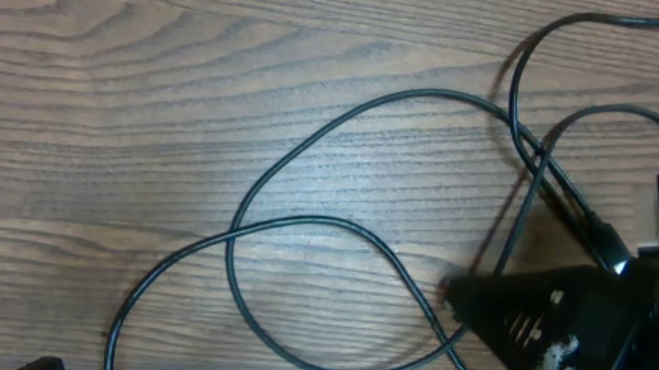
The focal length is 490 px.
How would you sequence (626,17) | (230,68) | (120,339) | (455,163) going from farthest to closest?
(626,17), (455,163), (230,68), (120,339)

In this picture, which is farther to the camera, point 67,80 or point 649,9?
point 649,9

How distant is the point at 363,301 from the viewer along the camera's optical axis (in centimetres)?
28.0

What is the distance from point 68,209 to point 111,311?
0.191ft

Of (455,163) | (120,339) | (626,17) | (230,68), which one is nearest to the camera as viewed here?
(120,339)

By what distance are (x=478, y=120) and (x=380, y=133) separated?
64mm

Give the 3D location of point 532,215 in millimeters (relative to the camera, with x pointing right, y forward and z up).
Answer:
(127, 309, -19)

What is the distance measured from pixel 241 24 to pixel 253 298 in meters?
0.15

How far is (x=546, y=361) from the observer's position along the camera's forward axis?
7.77 inches

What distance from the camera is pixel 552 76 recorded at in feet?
1.05

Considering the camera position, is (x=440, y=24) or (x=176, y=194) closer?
(x=176, y=194)

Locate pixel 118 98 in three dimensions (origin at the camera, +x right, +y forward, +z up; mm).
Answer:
(-113, 263, 46)

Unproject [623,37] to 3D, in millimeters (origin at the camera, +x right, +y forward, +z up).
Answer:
(194, 334, 98)

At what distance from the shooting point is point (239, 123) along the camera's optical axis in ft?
0.90

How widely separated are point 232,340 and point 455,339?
5.11 inches

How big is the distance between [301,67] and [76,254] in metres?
0.16

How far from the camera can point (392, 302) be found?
0.930 ft

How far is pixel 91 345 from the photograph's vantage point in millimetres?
248

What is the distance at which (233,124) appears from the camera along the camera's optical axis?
275 millimetres

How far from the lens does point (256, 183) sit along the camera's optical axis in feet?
0.90

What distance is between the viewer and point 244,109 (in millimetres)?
277

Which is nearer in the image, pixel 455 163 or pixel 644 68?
pixel 455 163
